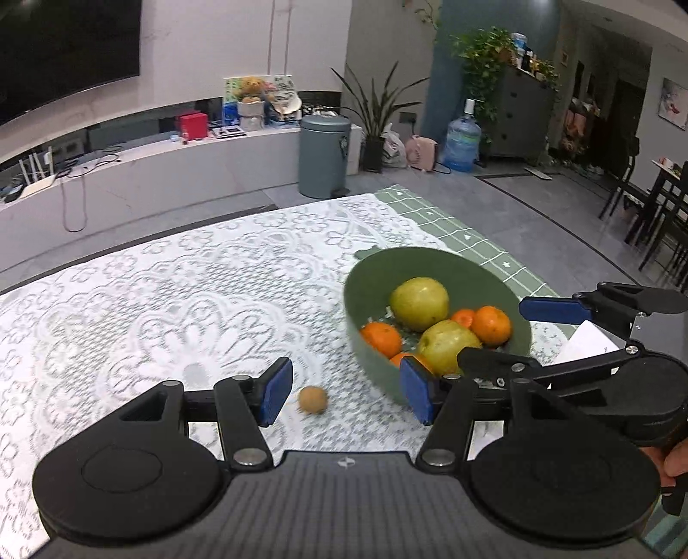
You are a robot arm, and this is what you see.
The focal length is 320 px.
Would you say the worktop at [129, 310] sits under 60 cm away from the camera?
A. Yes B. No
A
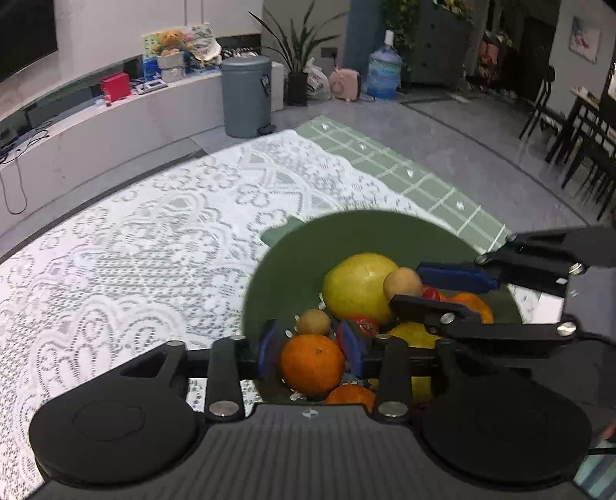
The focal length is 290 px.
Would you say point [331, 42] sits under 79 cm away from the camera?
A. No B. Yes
A
